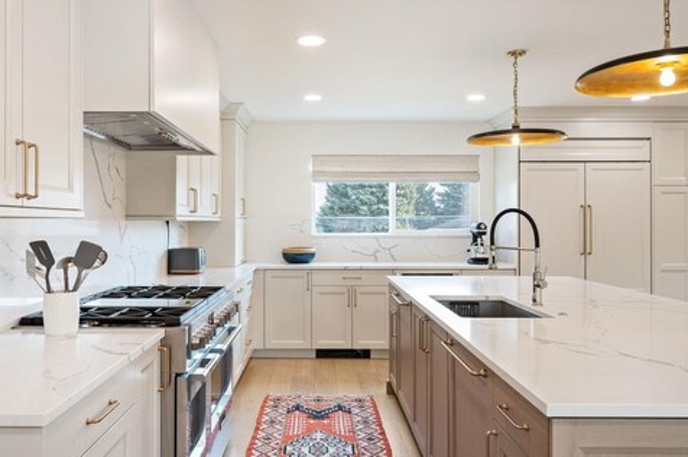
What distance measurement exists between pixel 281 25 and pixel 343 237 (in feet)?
9.81

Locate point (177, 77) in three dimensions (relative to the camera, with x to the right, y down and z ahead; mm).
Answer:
(-738, -667, 2181)

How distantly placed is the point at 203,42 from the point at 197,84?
0.89 feet

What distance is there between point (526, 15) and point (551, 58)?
829mm

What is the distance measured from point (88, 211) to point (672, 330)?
2575mm

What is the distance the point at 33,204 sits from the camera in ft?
4.79

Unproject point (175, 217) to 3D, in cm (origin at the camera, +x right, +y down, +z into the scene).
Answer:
(-103, -7, 302)

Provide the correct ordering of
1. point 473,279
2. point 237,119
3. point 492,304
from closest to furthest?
point 492,304 < point 473,279 < point 237,119

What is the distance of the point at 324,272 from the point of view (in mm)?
4851

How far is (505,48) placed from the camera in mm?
3176

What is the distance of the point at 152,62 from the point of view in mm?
1879

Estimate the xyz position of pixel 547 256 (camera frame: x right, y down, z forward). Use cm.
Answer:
(193, 27, 504)

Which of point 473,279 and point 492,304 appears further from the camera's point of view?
point 473,279

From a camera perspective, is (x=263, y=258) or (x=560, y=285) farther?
(x=263, y=258)

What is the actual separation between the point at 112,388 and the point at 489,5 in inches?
92.8

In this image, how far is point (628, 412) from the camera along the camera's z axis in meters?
1.21

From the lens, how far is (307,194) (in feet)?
17.6

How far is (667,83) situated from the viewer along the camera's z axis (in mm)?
1951

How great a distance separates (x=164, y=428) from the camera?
1.92m

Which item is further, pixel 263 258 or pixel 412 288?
pixel 263 258

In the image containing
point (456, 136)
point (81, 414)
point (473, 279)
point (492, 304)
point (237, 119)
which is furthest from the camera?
point (456, 136)

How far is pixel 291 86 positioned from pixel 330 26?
124cm

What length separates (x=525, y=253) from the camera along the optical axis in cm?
501
